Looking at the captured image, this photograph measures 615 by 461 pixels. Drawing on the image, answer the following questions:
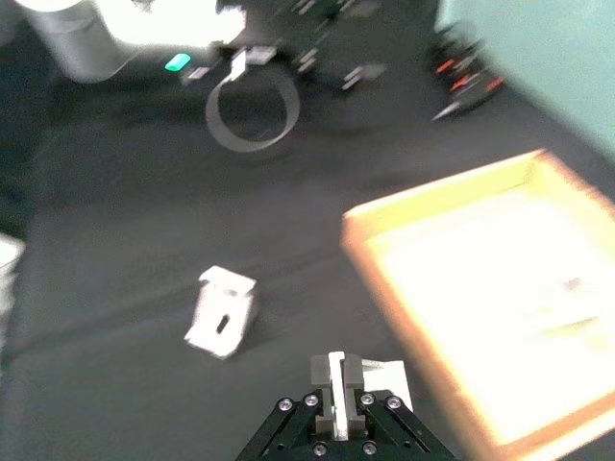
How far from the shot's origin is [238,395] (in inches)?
10.02

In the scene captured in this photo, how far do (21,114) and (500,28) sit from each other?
36.93 inches

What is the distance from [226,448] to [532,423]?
7.80 inches

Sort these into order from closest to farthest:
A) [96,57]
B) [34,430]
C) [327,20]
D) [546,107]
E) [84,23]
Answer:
[34,430], [84,23], [96,57], [327,20], [546,107]

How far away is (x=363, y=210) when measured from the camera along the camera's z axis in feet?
1.013

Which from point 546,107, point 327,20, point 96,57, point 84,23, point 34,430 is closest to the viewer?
point 34,430

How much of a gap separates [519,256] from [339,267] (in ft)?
0.520

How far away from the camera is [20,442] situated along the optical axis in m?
0.237

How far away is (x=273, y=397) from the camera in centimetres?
25.4

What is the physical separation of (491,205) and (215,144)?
0.295 m

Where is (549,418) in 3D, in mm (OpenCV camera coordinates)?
(159, 123, 246)

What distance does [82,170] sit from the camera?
39.2cm

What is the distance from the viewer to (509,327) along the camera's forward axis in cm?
28.6

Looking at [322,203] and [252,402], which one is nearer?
[252,402]

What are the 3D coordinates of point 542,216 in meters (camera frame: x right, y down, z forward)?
(0.225, -0.014, 0.358)

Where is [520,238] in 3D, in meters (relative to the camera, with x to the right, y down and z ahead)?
(0.194, 0.007, 0.341)

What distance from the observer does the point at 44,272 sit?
0.315 m

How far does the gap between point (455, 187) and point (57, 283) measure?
0.350m

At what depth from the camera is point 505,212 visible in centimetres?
36.0

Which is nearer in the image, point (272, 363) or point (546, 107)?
point (272, 363)

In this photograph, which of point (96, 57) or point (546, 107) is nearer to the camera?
point (96, 57)

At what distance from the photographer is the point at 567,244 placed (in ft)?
1.110

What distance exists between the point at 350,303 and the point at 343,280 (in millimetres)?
21
